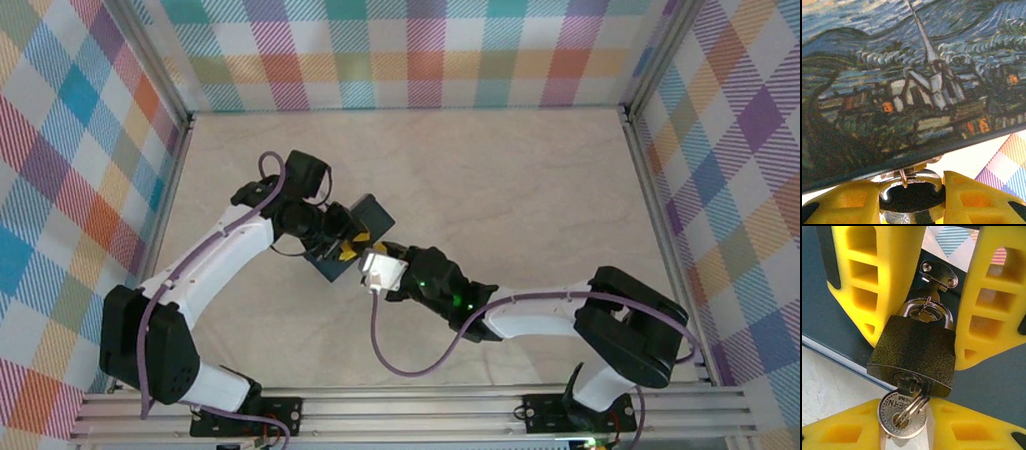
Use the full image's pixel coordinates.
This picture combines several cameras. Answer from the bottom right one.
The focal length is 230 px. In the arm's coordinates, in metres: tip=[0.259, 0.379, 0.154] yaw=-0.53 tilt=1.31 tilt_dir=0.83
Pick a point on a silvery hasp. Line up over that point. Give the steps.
Silvery hasp: pixel (939, 275)
Where the gripper would land: (906, 410)
Gap right in the image ~ 0.000 m
Gap up in the image ~ 0.065 m
Image right, in the arm's axes = (cos(yaw), sin(yaw)) = (cos(-0.53), sin(-0.53)) = (0.863, -0.506)
Image up, in the arm's axes = (-sin(yaw), cos(yaw)) = (0.506, 0.863)
Move = gap right * image right + gap up * image up = 0.000 * (0.863, -0.506) + 0.065 * (0.506, 0.863) = (0.033, 0.056) m
Goal = tip + move = (0.259, 0.379) + (0.033, 0.056) = (0.292, 0.435) m
Length of the move = sqrt(0.033**2 + 0.056**2) = 0.065 m
Lined up before moving (within 0.02 m)? 0.065 >= 0.02, so no
